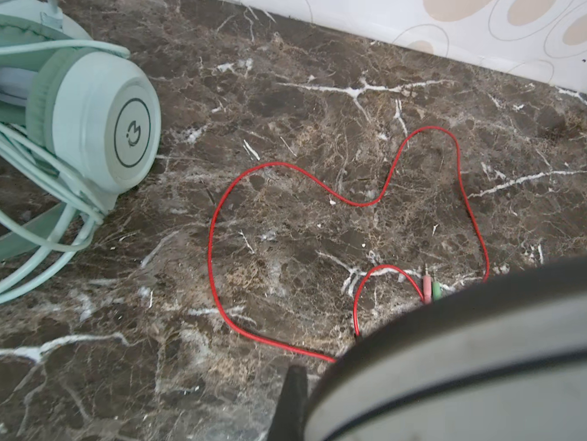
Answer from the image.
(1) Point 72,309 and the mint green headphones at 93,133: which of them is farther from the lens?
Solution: Point 72,309
